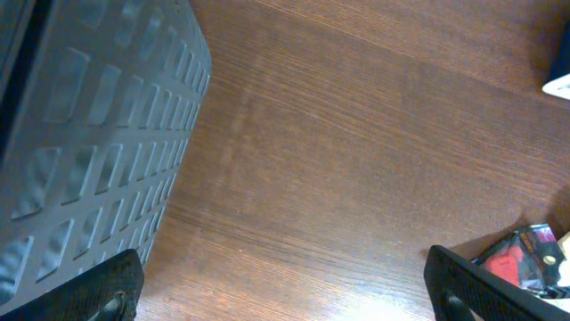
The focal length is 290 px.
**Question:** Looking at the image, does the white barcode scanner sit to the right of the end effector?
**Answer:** yes

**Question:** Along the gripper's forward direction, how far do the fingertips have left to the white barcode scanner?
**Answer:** It's 24.5 centimetres.

